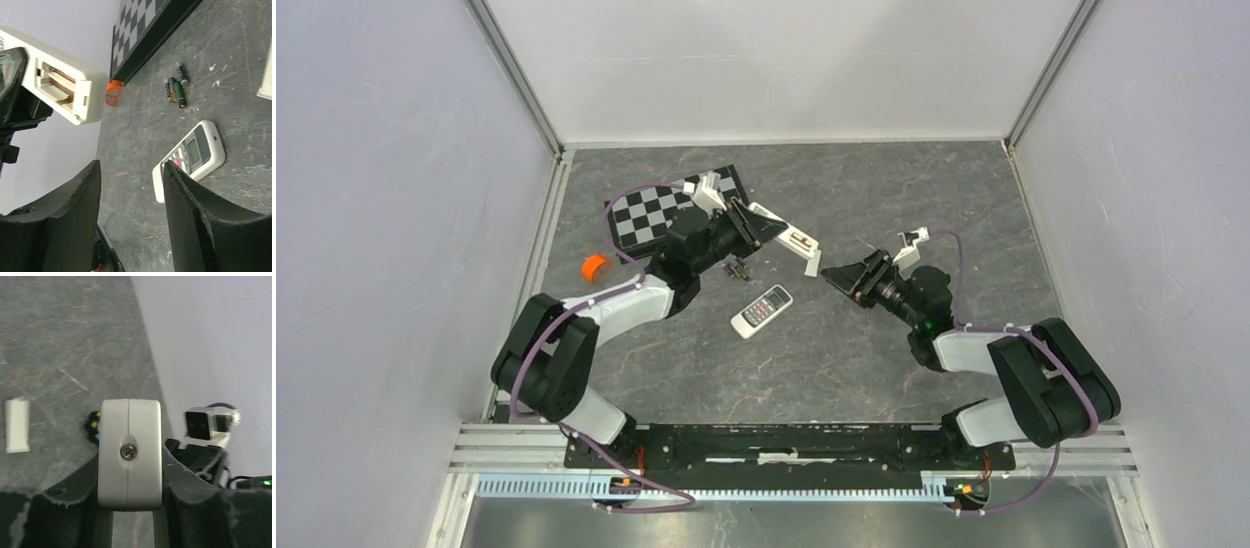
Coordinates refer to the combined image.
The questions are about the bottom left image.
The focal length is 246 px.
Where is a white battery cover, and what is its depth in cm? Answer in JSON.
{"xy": [17, 425], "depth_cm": 29.5}
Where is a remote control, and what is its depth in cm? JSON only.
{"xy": [129, 446], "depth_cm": 7.4}
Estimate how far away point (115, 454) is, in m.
0.07
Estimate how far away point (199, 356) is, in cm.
70.1
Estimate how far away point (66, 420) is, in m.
0.37
